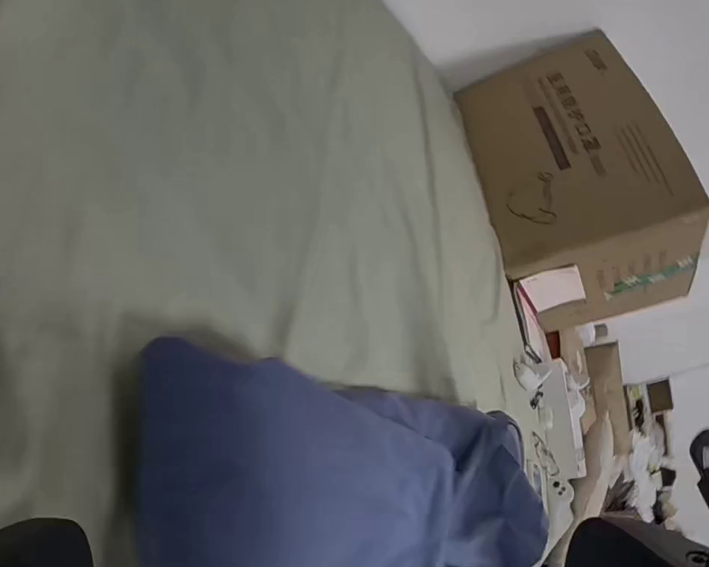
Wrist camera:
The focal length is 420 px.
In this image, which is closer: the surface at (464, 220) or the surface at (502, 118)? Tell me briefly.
It's the surface at (464, 220).

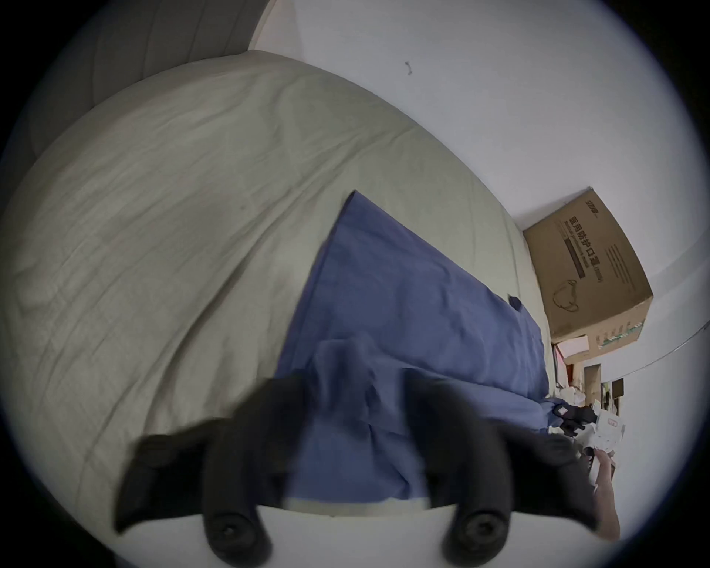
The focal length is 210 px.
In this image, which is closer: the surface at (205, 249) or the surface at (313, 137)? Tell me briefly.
It's the surface at (205, 249).

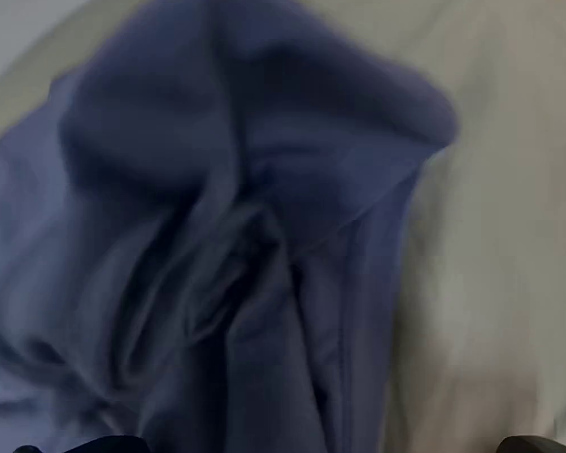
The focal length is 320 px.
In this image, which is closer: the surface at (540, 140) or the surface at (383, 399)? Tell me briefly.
It's the surface at (383, 399).

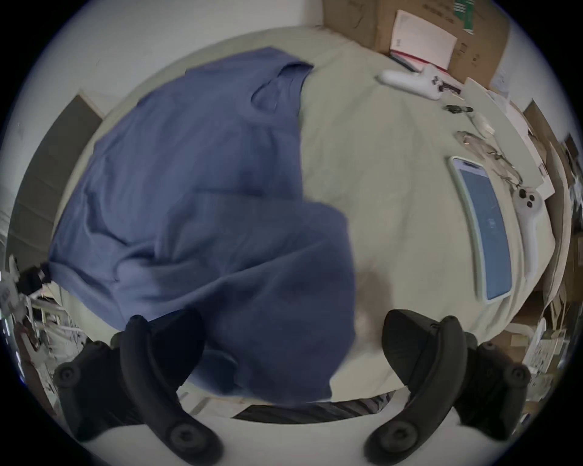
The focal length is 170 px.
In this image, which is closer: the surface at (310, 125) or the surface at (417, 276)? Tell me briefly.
It's the surface at (417, 276).

